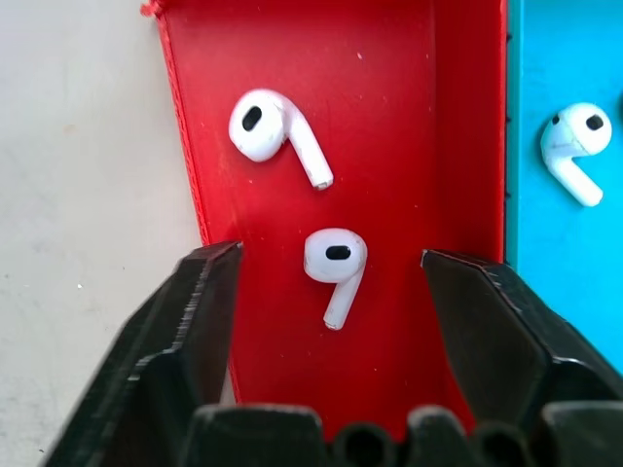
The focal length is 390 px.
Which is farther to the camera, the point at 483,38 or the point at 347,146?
the point at 347,146

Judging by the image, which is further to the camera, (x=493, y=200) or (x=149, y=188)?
(x=149, y=188)

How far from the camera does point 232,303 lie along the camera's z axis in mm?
91

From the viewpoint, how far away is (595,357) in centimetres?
6.0

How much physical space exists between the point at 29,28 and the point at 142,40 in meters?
0.031

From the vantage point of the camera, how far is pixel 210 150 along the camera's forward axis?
0.109 metres

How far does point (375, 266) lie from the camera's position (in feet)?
0.372

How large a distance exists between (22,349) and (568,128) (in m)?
0.178

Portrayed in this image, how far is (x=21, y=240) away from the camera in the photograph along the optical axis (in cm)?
11.6

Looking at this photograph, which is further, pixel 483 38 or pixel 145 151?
pixel 145 151

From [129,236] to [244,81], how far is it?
0.189ft

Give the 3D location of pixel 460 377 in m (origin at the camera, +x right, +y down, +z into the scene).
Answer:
(0.033, 0.031, 0.083)

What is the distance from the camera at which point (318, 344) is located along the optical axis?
0.115 meters

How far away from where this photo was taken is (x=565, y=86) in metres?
0.111

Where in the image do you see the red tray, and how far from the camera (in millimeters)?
[388, 116], 109 millimeters

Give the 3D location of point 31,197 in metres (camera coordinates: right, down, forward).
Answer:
(-0.082, -0.011, 0.114)

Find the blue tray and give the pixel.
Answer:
(556, 49)

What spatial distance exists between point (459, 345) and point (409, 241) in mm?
38

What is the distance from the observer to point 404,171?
11.1cm
